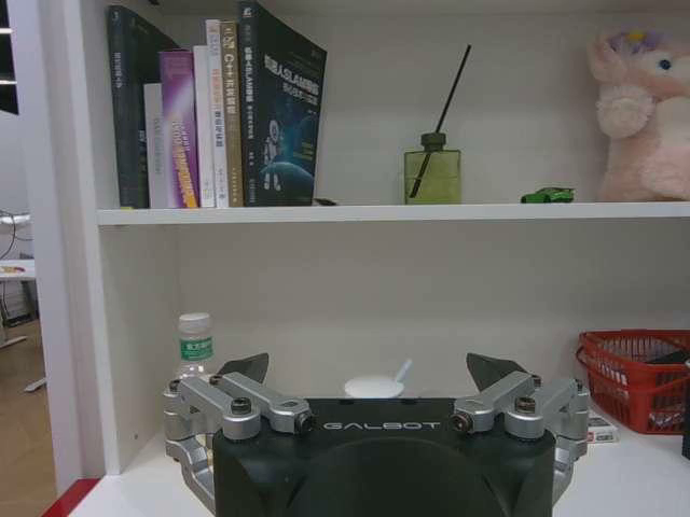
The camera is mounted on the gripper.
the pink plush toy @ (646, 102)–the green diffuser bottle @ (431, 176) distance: 0.31 metres
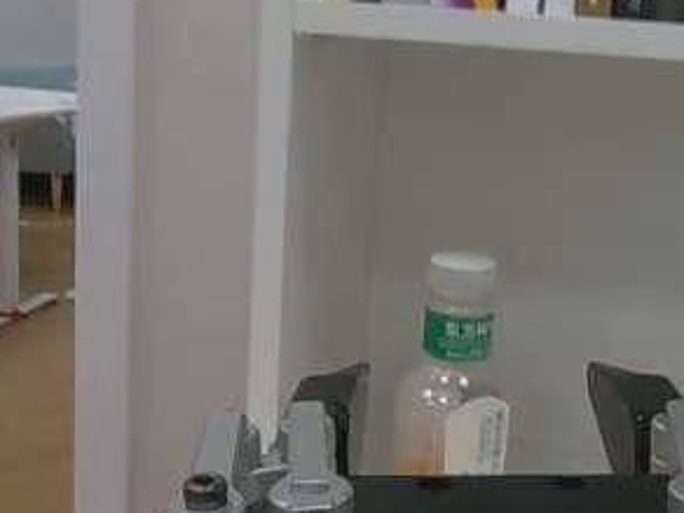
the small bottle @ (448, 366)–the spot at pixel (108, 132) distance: 0.40 metres
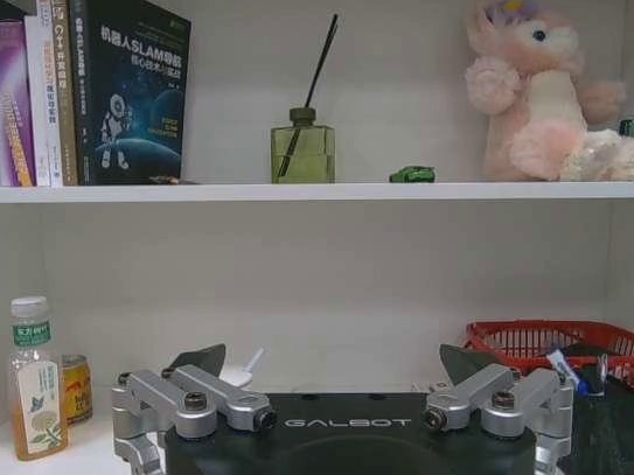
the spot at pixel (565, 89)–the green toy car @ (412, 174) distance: 0.24 metres
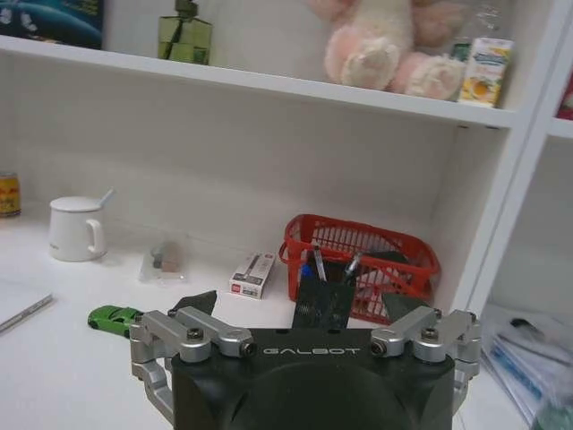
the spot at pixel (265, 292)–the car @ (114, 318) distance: 0.25 metres
